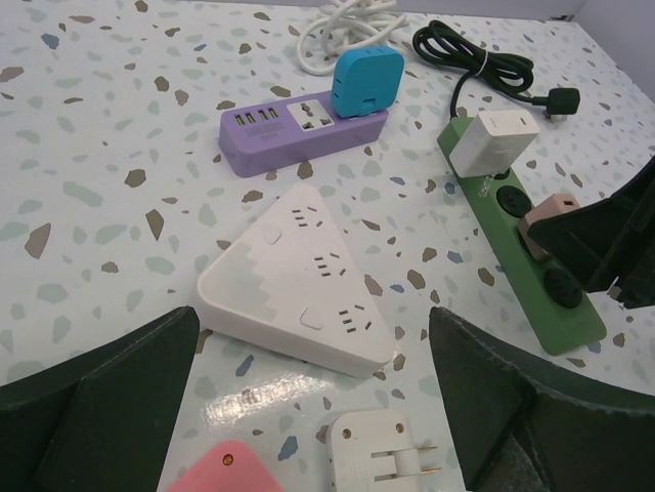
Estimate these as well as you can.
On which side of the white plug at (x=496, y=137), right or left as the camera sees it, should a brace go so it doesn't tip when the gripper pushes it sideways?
right
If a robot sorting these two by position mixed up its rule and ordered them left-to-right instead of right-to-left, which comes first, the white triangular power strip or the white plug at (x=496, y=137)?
the white triangular power strip
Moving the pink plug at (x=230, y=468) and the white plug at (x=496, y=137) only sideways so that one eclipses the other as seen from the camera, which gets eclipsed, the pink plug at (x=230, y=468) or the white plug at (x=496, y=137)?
the white plug
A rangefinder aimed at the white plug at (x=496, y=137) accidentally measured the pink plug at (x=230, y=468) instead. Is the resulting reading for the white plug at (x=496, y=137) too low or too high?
too low
